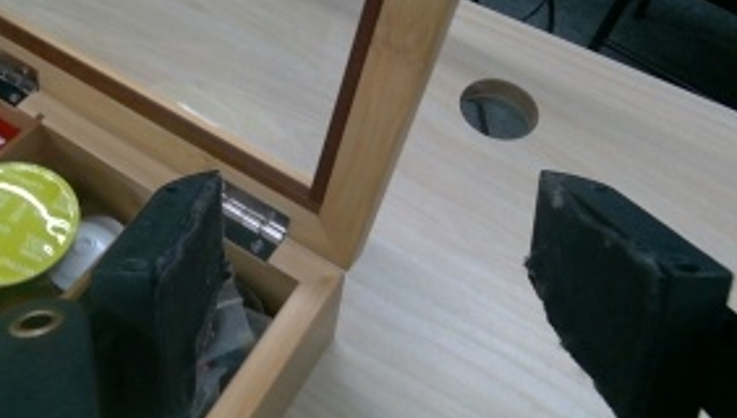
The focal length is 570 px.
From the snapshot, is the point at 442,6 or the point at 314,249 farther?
the point at 314,249

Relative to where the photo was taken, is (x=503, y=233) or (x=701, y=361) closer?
(x=701, y=361)

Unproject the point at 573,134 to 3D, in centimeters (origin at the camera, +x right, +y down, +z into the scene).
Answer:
(12.6, -4.6, 35.7)

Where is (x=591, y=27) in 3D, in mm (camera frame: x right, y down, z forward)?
(522, -428, 1344)

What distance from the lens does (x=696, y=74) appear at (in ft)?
4.278

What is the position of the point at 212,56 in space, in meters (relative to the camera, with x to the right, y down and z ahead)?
(-0.059, -0.058, 0.208)

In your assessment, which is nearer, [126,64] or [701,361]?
[701,361]

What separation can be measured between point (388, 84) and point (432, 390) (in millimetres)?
159

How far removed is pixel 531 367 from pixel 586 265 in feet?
0.692

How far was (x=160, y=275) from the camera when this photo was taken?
2.27 inches

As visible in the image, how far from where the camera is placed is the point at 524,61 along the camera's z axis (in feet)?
1.264

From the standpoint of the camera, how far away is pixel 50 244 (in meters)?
0.211

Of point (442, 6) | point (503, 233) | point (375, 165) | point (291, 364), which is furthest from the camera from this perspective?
point (503, 233)

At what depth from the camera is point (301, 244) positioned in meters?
0.219

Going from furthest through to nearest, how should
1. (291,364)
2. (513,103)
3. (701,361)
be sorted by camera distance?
(513,103) > (291,364) > (701,361)

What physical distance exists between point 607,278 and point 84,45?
228 millimetres

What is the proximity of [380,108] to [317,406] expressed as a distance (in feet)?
0.493

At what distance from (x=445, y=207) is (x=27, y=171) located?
20.8 centimetres

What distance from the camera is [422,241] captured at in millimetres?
309

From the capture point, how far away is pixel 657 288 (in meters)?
0.071

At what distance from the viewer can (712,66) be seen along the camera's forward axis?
52.02 inches

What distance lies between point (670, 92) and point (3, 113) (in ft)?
1.291

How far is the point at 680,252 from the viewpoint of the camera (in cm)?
7.5
